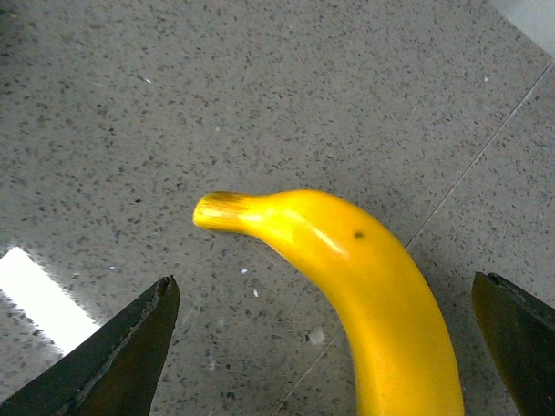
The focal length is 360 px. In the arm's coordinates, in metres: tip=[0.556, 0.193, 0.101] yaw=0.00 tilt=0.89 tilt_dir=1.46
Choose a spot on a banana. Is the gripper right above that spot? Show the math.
Banana: at (375, 289)
Going straight down, the gripper lands at: (280, 303)
Error right in the image ≈ 0.030 m
Error up in the image ≈ 0.003 m
Image right, in the arm's axes = (cos(yaw), sin(yaw)) = (cos(0.00), sin(0.00)) = (1.000, 0.000)
Image up, in the arm's axes = (-sin(yaw), cos(yaw)) = (0.000, 1.000)
Move = error right · image right + error up · image up = 0.030 · (1.000, 0.000) + 0.003 · (0.000, 1.000) = (0.030, 0.003) m
Target = tip + move = (0.556, 0.193) + (0.030, 0.003) = (0.586, 0.196) m
Length of the move = √(0.030² + 0.003²) = 0.030 m
Lined up (within 0.02 m)? 0.030 ≥ 0.02, so no
